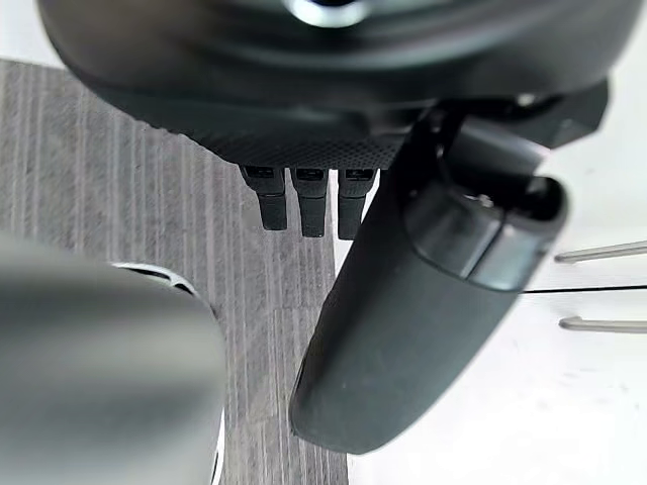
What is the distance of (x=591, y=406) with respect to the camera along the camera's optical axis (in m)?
0.273

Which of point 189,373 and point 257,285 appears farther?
point 257,285

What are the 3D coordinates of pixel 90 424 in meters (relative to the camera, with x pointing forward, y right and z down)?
(0.101, -0.084, 0.057)

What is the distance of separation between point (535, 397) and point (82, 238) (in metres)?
0.685

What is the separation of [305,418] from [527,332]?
13.38 inches

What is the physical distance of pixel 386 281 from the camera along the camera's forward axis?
42 millimetres

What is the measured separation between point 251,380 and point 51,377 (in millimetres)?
543

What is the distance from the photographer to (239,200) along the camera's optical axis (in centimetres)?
63.3

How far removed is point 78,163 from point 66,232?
4.82 inches

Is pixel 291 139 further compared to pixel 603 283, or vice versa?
pixel 603 283

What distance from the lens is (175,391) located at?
142 mm

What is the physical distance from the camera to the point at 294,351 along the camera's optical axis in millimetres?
648

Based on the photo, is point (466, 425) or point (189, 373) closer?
point (189, 373)

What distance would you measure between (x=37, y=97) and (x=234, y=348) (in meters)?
0.548

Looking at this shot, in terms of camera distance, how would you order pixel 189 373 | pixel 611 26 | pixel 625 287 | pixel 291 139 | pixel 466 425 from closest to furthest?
1. pixel 611 26
2. pixel 291 139
3. pixel 189 373
4. pixel 625 287
5. pixel 466 425

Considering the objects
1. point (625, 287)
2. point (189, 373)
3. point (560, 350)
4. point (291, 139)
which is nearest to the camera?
point (291, 139)

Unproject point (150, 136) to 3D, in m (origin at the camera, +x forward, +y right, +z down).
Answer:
(0.570, -0.355, -0.229)

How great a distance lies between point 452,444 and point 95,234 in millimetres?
650

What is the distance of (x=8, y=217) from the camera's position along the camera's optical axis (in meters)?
0.460

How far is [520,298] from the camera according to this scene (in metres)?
0.331

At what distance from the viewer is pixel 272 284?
2.112 ft

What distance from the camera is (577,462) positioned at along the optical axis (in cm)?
28.2

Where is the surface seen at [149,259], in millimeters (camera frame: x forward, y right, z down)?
(542, -339, 3)
